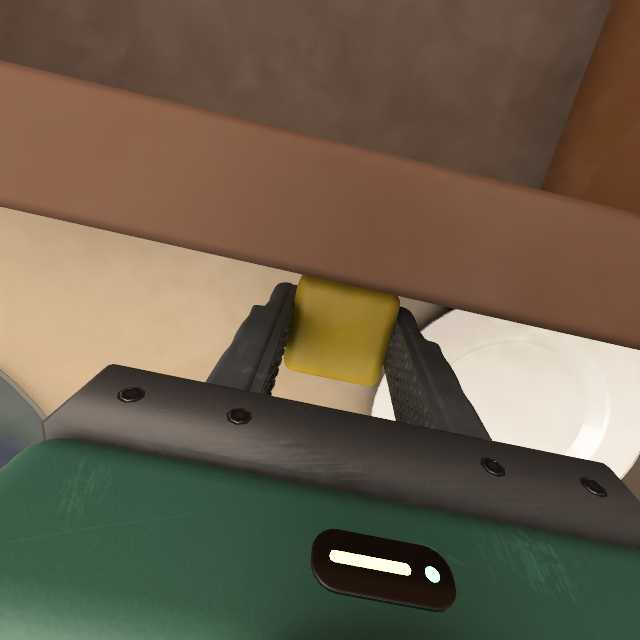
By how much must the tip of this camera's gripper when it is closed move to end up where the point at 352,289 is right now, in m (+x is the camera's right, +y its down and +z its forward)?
(0.004, -0.011, -0.029)

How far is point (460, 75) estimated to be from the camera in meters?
0.23

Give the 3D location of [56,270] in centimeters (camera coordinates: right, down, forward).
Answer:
(-22.0, -4.1, 29.5)

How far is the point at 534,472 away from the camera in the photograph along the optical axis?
70 mm

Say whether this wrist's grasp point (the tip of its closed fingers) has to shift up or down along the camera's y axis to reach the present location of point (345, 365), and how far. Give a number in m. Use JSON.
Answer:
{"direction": "down", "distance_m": 0.023}

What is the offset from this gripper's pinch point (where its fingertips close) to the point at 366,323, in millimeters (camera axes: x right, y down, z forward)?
(10, 4, -26)

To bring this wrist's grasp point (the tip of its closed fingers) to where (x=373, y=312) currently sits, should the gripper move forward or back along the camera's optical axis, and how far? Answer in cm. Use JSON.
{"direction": "back", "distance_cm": 2.8}

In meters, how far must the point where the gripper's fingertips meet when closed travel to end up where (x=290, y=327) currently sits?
0.03

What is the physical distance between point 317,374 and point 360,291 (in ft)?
0.15

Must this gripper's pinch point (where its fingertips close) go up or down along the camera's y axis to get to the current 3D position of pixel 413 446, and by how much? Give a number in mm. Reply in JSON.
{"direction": "down", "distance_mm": 27}

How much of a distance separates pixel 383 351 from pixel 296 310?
0.146ft

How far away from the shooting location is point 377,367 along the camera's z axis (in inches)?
6.53

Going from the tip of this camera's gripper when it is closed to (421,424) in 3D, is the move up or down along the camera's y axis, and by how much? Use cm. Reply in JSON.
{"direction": "down", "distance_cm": 3.4}

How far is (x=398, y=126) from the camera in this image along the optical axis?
244 millimetres

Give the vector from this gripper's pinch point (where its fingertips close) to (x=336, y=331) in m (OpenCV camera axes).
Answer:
(-0.003, 0.007, -0.025)

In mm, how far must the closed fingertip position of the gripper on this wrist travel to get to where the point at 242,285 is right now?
135

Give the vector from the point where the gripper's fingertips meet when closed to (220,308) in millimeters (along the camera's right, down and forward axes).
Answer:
(-95, -8, 116)

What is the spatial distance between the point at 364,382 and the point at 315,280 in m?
0.05

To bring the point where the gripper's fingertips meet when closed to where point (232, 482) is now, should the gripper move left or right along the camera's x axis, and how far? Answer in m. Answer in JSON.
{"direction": "left", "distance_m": 0.024}

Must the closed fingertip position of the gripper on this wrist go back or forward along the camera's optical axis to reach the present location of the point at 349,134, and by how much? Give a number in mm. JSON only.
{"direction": "forward", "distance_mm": 61}
